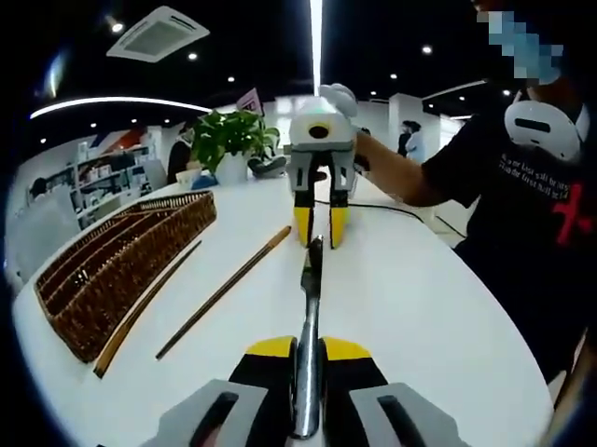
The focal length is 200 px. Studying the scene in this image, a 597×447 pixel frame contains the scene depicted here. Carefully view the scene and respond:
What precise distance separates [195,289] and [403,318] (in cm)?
18.7

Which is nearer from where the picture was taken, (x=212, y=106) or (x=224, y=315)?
(x=224, y=315)

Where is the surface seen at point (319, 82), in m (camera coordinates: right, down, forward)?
(0.228, -3.540, 3.306)

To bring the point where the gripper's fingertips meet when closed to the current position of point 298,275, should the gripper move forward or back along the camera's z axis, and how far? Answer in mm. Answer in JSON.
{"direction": "forward", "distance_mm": 64}

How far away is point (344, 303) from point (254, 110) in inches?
83.94

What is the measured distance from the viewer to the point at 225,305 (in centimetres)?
14.9

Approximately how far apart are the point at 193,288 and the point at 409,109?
16.415 feet

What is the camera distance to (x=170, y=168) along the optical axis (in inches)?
50.36

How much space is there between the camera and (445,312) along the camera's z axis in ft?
0.423

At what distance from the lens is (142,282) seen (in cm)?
15.2

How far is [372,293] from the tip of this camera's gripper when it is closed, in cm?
6.8

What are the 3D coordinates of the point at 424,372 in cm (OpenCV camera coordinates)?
(7.2, 8.1, 8.6)

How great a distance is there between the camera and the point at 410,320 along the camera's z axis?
12.7cm

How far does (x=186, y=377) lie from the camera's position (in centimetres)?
8.4

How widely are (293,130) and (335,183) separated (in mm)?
84

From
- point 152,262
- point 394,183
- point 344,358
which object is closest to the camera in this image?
point 344,358

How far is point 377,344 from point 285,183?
0.588 metres

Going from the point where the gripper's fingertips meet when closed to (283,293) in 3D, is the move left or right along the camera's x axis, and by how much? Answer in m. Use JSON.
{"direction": "left", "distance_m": 0.020}

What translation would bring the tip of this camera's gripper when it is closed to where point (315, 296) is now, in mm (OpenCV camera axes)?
(8, -6, 29)

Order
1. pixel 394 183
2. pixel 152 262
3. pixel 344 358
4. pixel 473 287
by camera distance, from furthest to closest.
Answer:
1. pixel 394 183
2. pixel 152 262
3. pixel 473 287
4. pixel 344 358

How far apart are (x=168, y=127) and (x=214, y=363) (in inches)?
248.17

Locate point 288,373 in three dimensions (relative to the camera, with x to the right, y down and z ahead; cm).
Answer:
(-0.8, 5.3, 6.6)

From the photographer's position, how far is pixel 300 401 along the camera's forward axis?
0.067 meters

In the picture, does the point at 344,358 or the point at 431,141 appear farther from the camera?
the point at 431,141

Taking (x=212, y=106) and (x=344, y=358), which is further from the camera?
(x=212, y=106)

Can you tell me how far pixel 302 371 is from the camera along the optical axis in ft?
0.283

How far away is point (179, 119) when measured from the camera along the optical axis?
3.814 metres
